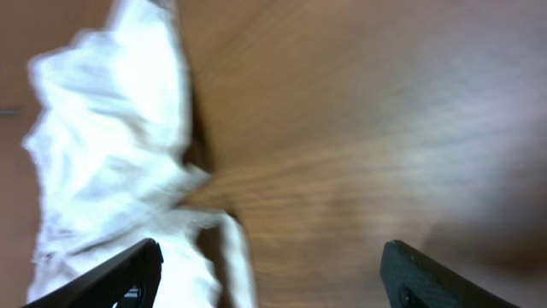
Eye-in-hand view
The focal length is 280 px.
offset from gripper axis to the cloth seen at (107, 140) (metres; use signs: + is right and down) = -0.18, 0.04
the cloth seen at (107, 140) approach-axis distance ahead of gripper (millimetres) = 209
